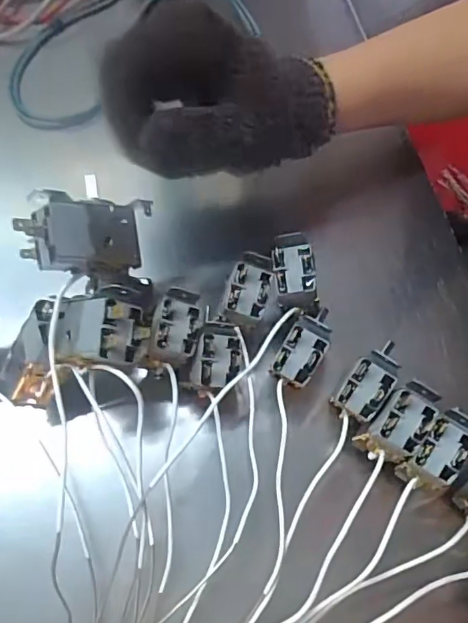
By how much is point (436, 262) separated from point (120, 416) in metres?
0.26

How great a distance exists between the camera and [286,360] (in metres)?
0.29

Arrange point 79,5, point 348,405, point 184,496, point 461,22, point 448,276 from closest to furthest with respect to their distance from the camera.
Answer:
point 348,405 → point 184,496 → point 461,22 → point 448,276 → point 79,5

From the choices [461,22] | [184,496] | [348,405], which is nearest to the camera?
[348,405]

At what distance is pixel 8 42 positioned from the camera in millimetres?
444

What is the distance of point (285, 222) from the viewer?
0.41 m

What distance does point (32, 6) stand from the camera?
0.45m

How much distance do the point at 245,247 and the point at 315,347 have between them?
0.13m

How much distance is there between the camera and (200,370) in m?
0.28

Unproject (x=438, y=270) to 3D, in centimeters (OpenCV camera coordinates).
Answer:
(15.2, -2.9, 39.8)

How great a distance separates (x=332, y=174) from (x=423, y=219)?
7.8 cm

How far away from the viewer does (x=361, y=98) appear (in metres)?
0.36

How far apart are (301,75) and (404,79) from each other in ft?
0.29

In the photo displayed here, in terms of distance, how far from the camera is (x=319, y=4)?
0.49 m

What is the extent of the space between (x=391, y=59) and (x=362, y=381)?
0.21 metres

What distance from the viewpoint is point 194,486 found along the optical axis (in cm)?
32.2

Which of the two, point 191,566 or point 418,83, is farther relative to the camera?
point 418,83

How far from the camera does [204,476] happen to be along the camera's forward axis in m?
0.33

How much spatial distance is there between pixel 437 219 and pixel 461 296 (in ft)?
0.20

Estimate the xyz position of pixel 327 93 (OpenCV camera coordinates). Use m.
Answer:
(0.053, -0.122, 0.309)

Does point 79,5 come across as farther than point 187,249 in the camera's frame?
Yes

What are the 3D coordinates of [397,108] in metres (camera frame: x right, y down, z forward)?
(0.110, -0.134, 0.367)

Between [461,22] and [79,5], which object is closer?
[461,22]
